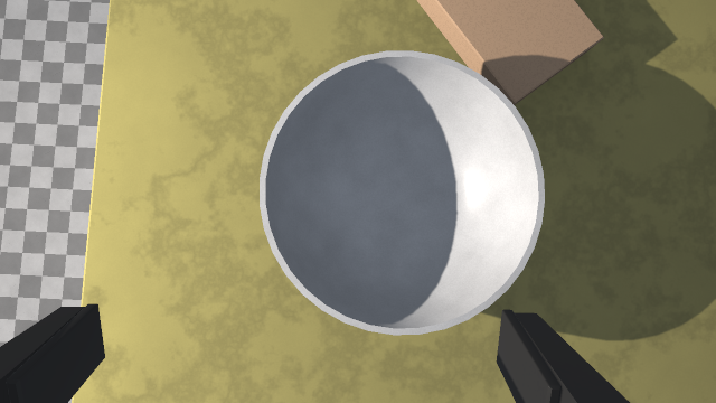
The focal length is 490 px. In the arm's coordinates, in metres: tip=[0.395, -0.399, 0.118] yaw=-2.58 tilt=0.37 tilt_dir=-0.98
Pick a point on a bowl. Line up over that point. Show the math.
Bowl: pixel (402, 193)
Where the gripper would land: (330, 284)
Error right in the image ~ 0.039 m
Error up in the image ~ 0.050 m
Image right, in the arm's axes = (cos(yaw), sin(yaw)) = (cos(-2.58), sin(-2.58)) = (-0.846, -0.533)
Image up, in the arm's axes = (-sin(yaw), cos(yaw)) = (0.533, -0.846)
Move = error right * image right + error up * image up = 0.039 * (-0.846, -0.533) + 0.050 * (0.533, -0.846) = (-0.006, -0.063) m
Goal = tip + move = (0.395, -0.399) + (-0.006, -0.063) = (0.389, -0.462) m
Length of the move = sqrt((-0.006)**2 + (-0.063)**2) = 0.063 m
Lined up before the move (within 0.02 m)? 0.063 >= 0.02, so no
